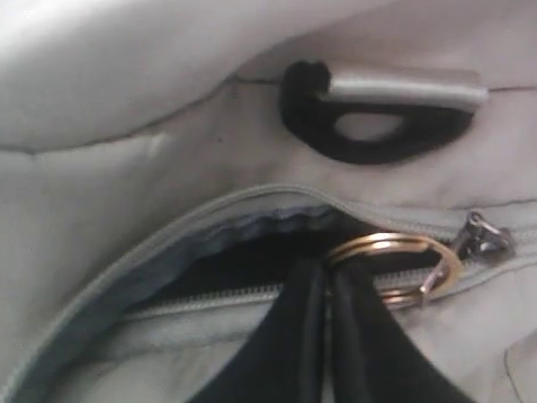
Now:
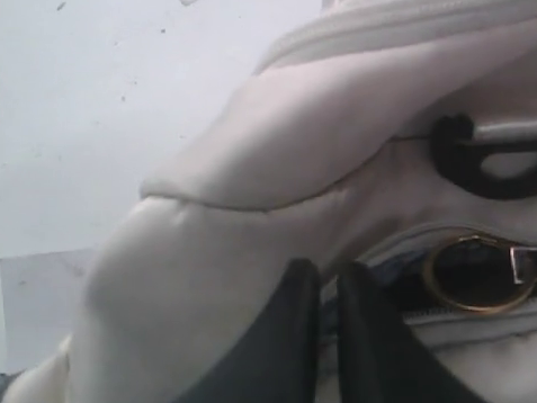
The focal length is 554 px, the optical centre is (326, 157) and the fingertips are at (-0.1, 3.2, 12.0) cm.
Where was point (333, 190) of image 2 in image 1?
[143, 135]
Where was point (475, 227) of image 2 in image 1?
[320, 195]
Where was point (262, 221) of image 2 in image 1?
[27, 166]
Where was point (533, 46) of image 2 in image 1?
out of view
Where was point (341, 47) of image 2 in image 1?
out of view
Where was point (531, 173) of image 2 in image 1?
[387, 140]
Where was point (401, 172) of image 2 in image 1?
[239, 121]
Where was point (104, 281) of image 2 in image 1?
out of view
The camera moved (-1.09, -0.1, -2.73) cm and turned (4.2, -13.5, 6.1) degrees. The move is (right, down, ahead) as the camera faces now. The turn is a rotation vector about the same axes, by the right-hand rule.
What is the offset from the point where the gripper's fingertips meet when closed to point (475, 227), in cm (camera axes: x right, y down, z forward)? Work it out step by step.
In image 1: (320, 195)
Lens distortion: small
Corrected for the turn = (320, 195) rotated by (-4.2, 13.5, -6.1) degrees = (459, 231)
Shift in x = 459 - 475 = -16 px
Pixels from centre = 459 - 326 = 133 px
Depth = (focal length · move right - pixels from centre · move ahead) / shift = (554 · (-1.09) - 133 · (-2.73)) / (-16) = (-603.86 - (-363.09)) / (-16) = -240.77 / (-16) = 15.0 cm
Right of the camera = (x - centre x) · depth / focal length = (475 - 326) · 15.0 / 554 = 4.0 cm
Down from the camera = (y - centre y) · depth / focal length = (227 - 157) · 15.0 / 554 = 1.9 cm
From the fingertips = (right, down, depth) - fingertips = (4.0, 1.9, 15.0) - (-0.1, 3.2, 12.0) = (4.1, -1.3, 3.0) cm
Between the fingers? no
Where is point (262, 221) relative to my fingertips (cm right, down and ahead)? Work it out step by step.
In image 1: (27, 166)
Lens distortion: small
Corrected for the turn = (27, 166) rotated by (-4.2, 13.5, -6.1) degrees = (182, 227)
Shift in x = 182 - 262 = -80 px
Pixels from centre = 182 - 326 = -144 px
Depth = (focal length · move right - pixels from centre · move ahead) / shift = (554 · (-1.09) - (-144) · (-2.73)) / (-80) = (-603.86 - 393.12) / (-80) = -996.98 / (-80) = 12.5 cm
Right of the camera = (x - centre x) · depth / focal length = (262 - 326) · 12.5 / 554 = -1.4 cm
Down from the camera = (y - centre y) · depth / focal length = (221 - 157) · 12.5 / 554 = 1.4 cm
From the fingertips = (right, down, depth) - fingertips = (-1.4, 1.4, 12.5) - (-0.1, 3.2, 12.0) = (-1.3, -1.8, 0.5) cm
Between the fingers? maybe
